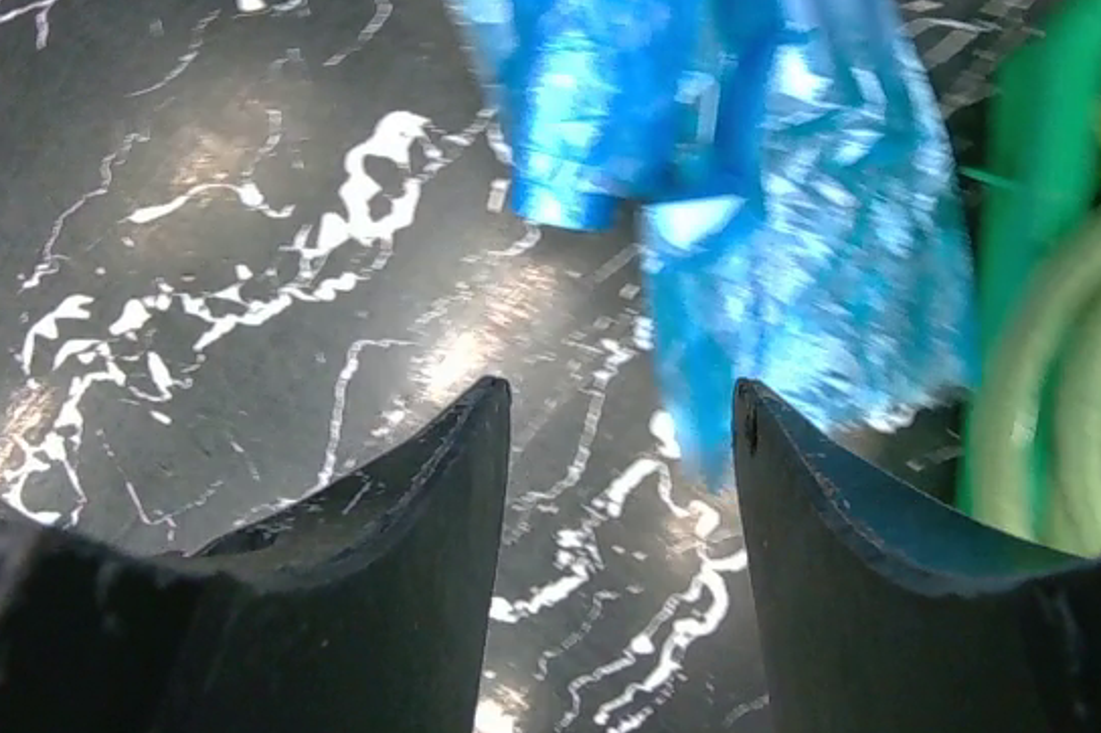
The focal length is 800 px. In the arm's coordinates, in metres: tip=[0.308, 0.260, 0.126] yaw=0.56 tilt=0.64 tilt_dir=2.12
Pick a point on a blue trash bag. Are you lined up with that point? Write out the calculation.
Blue trash bag: at (676, 11)
Spot straight below the gripper: (625, 280)
Gap right in the image ≈ 0.014 m
Gap up in the image ≈ 0.079 m
Image right, in the arm's axes = (cos(yaw), sin(yaw)) = (cos(0.56), sin(0.56)) = (0.847, 0.531)
Image up, in the arm's axes = (-sin(yaw), cos(yaw)) = (-0.531, 0.847)
Move = gap right * image right + gap up * image up = 0.014 * (0.847, 0.531) + 0.079 * (-0.531, 0.847) = (-0.030, 0.074) m
New position = tip + move = (0.308, 0.260) + (-0.030, 0.074) = (0.278, 0.334) m
Distance to move = sqrt((-0.030)^2 + 0.074^2) = 0.080 m
Lined up (within 0.02 m)? 0.080 >= 0.02, so no
